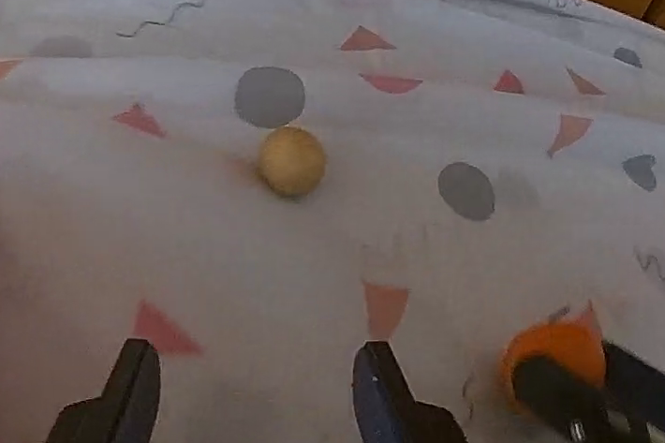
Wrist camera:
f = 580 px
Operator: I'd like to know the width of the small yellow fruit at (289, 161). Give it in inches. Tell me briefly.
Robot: The real width of the small yellow fruit at (289, 161) is roughly 1.1in.
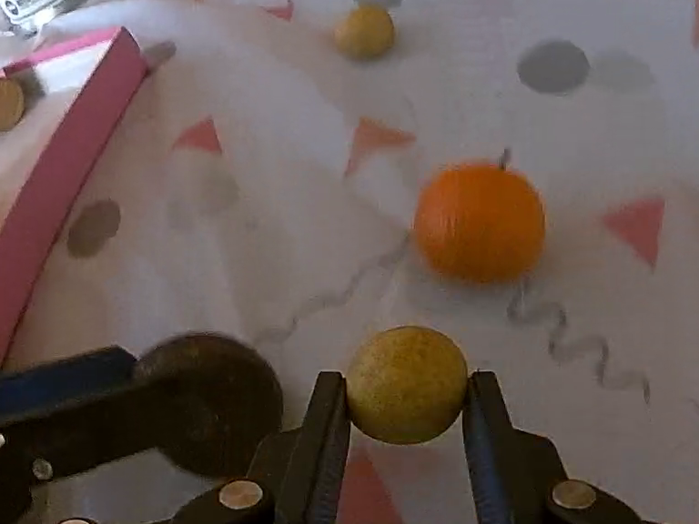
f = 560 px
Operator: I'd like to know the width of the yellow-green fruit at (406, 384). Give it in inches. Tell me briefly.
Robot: The real width of the yellow-green fruit at (406, 384) is roughly 1.0in.
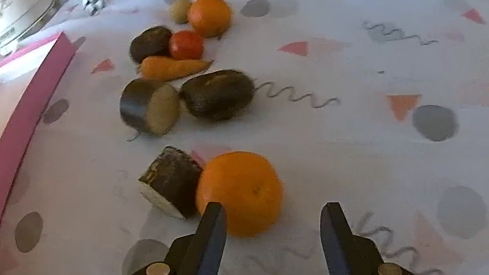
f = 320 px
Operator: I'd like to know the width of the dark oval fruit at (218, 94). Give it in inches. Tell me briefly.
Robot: The real width of the dark oval fruit at (218, 94) is roughly 1.3in.
